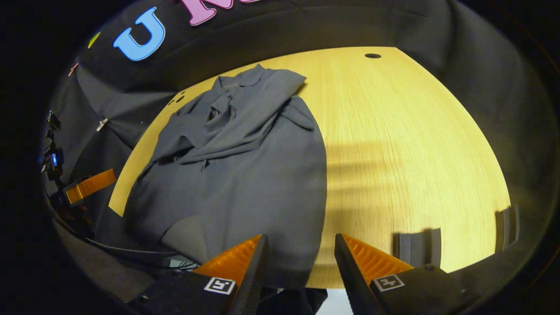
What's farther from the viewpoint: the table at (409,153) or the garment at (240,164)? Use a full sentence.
Comparing how far the table at (409,153) and the garment at (240,164) are from the camera, the farther is the garment.
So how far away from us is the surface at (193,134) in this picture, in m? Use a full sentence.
Seen from the camera, the surface at (193,134) lies at a depth of 0.304 metres.
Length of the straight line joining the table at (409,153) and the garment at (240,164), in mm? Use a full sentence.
The distance separating the table at (409,153) and the garment at (240,164) is roughly 254 millimetres.
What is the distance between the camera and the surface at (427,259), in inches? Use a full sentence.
From the lens, the surface at (427,259) is about 3.9 inches away.
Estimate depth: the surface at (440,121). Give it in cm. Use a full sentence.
From where the picture was taken, the surface at (440,121) is about 19.7 centimetres away.
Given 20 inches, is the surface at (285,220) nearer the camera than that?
Yes
